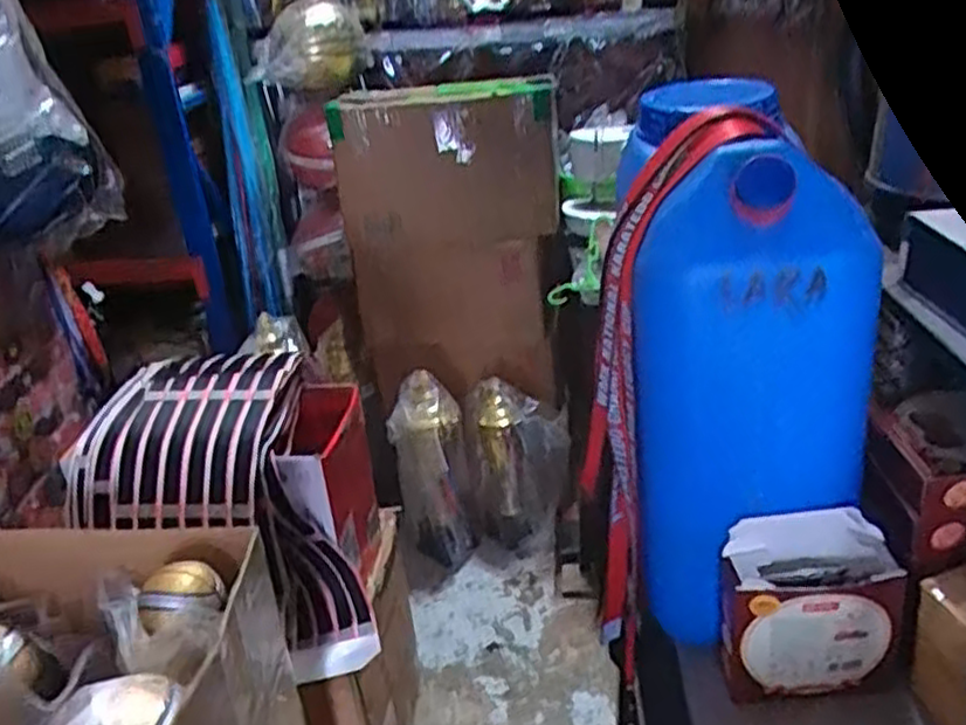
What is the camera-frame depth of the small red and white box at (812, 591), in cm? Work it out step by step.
Edges: (812, 509), (812, 694)
Actual size across the line of sight ≈ 14.6 cm
Size in pixels = 694 − 509 = 185 px
Focal length ≈ 830 px
Depth = focal length × actual size ÷ size in pixels = 830 × 14.6 ÷ 185 = 65.5 cm
